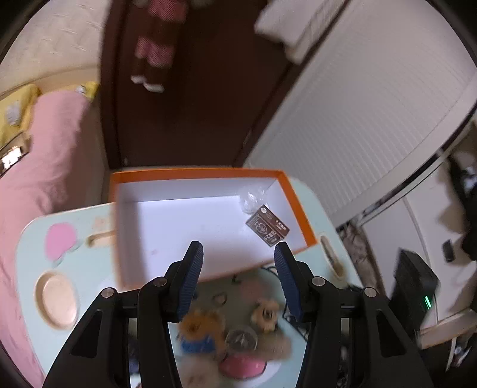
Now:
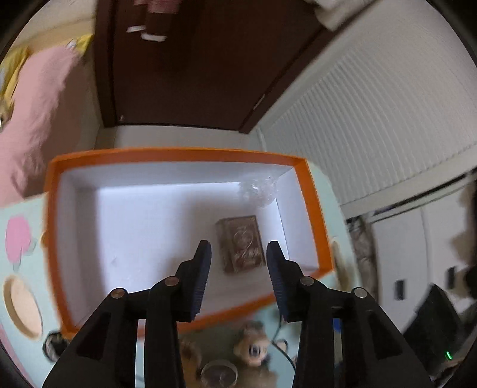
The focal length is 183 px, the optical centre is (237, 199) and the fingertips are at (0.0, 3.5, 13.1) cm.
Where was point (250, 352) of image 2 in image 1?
[263, 314]
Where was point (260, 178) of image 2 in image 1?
[254, 191]
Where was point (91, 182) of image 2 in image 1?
[135, 195]
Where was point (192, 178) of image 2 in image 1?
[203, 191]
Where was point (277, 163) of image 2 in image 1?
[263, 176]
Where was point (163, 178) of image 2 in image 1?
[183, 193]
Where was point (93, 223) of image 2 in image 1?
[136, 225]
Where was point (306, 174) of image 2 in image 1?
[287, 184]
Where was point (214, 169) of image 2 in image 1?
[220, 186]
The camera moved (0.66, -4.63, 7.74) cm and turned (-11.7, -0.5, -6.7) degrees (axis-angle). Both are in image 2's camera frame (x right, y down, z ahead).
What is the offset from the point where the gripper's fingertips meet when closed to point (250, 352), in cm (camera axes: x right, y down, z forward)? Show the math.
Same point in image 1: (263, 314)
Lens distortion: too large to triangulate
Estimated depth ~ 12.8 cm
Right of the camera ~ 1.2 cm
Down from the camera ~ 14.3 cm
Offset = (right, down, depth) - fingertips = (1.2, 14.3, 12.8) - (0.0, 3.5, 13.1) = (1.2, 10.8, -0.3) cm
Between the fingers? no
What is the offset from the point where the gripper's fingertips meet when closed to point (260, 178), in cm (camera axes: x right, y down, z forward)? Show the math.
Same point in image 1: (254, 191)
Lens distortion: small
Without the rotation = (254, 191) rotated by (11.7, 0.5, 6.7) degrees = (259, 155)
Disparity in y = 155 - 178 = -23 px
Pixels from centre = 155 - 199 = -44 px
Depth = (focal length * move down - pixels from centre * move ahead) / disparity = (183 * (-4.63) - (-44) * 7.74) / (-23) = (-847.29 - (-340.56)) / (-23) = -506.73 / (-23) = 22.0 cm
Right of the camera = (x - centre x) * depth / focal length = (260 - 237) * 22.0 / 183 = 2.8 cm
Down from the camera = (y - centre y) * depth / focal length = (178 - 199) * 22.0 / 183 = -2.5 cm
Offset = (right, down, depth) - fingertips = (2.8, -2.5, 22.0) - (0.0, 3.5, 13.1) = (2.8, -6.0, 8.9) cm
Between the fingers? no
